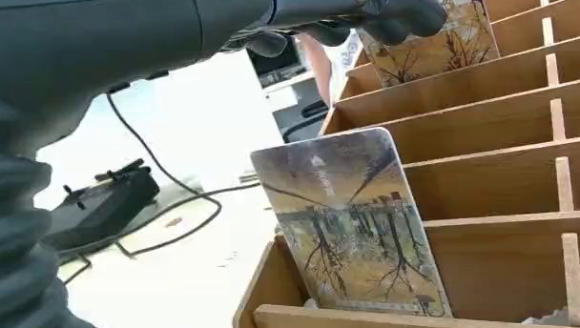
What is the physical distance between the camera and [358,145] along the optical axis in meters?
0.11

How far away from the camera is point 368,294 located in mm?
132

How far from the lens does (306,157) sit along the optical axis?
124 millimetres

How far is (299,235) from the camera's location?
0.14m

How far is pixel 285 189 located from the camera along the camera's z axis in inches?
5.28

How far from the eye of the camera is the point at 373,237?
4.78 inches

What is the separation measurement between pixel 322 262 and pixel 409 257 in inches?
1.28

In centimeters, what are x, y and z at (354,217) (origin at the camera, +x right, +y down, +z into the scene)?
(2.0, 1.6, 12.2)

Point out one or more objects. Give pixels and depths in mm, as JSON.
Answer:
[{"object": "card", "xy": [349, 222], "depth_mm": 124}]

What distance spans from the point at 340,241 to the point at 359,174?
2.6 cm

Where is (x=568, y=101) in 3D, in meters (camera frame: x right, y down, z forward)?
(0.083, -0.019, 0.113)

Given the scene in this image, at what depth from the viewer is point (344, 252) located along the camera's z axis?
13.0 cm

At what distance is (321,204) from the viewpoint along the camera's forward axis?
128mm
